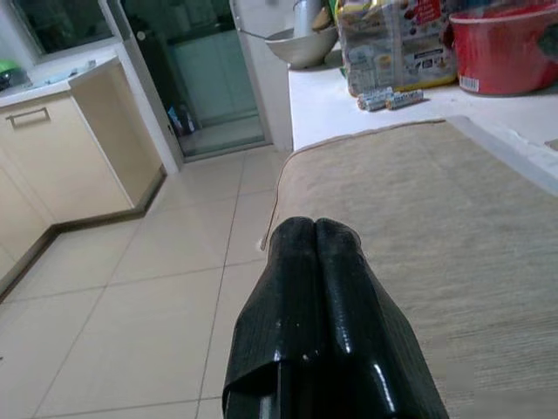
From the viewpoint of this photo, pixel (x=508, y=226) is 23 cm away.
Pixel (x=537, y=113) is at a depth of 35 cm.
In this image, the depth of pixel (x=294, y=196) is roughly 33 cm.
